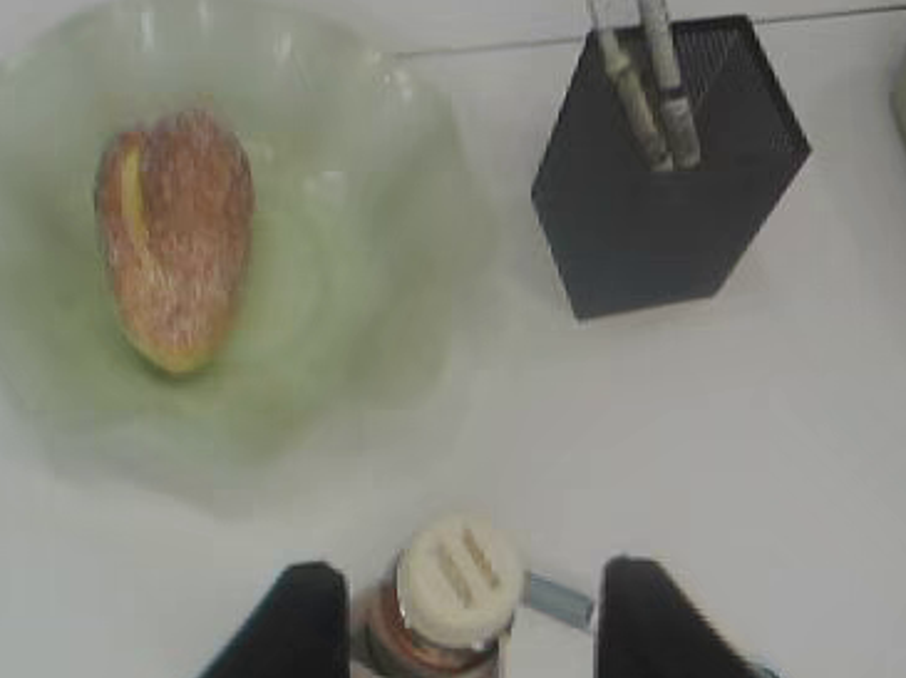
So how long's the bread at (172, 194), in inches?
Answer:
~3.9 inches.
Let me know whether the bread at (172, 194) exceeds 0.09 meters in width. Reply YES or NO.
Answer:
NO.
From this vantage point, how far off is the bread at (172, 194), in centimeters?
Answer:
~46.6 centimeters.
